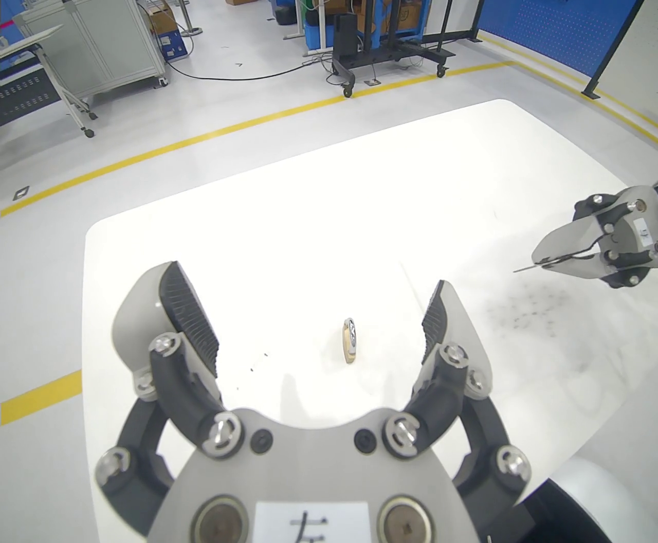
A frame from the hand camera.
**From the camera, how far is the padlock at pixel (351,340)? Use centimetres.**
Close to 25.1 cm.

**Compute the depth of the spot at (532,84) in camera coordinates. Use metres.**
The spot at (532,84) sits about 2.072 m away.

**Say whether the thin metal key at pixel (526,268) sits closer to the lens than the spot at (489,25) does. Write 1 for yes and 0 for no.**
1

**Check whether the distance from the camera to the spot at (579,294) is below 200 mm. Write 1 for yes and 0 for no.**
0

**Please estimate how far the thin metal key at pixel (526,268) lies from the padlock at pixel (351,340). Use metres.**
Somewhere around 0.289 m.

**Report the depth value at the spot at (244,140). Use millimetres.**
About 1748 mm.

